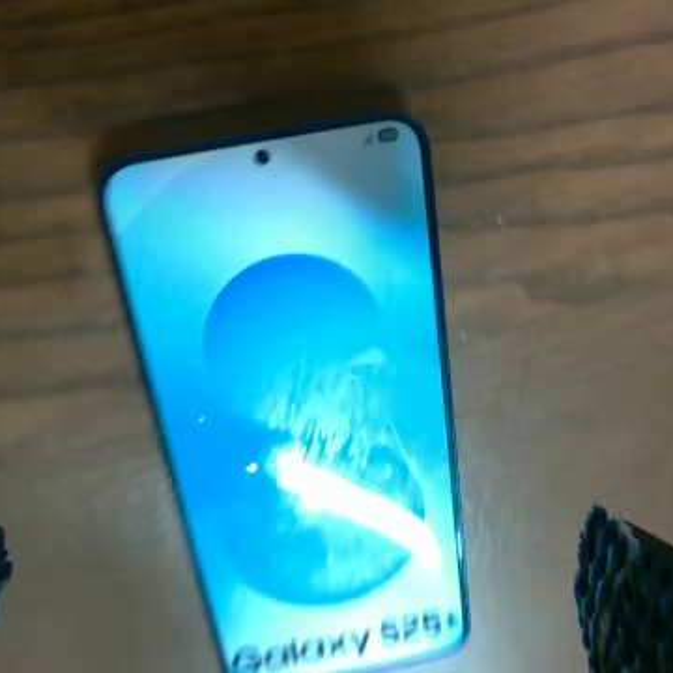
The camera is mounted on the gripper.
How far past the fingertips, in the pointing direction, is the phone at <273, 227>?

approximately 2.5 inches

